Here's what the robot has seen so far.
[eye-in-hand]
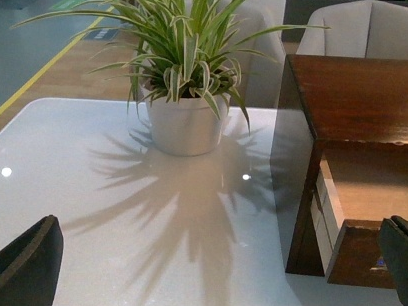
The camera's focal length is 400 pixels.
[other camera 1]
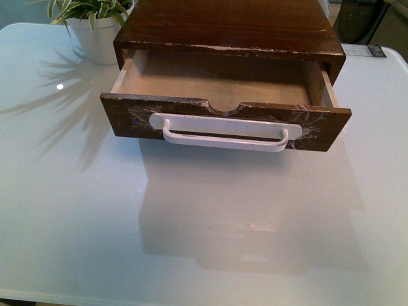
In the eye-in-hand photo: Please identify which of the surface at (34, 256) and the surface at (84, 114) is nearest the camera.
surface at (34, 256)

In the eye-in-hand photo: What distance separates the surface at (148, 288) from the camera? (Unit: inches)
19.5

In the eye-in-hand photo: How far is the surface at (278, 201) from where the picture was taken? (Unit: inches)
23.9

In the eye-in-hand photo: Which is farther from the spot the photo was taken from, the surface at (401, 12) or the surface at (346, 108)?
surface at (401, 12)

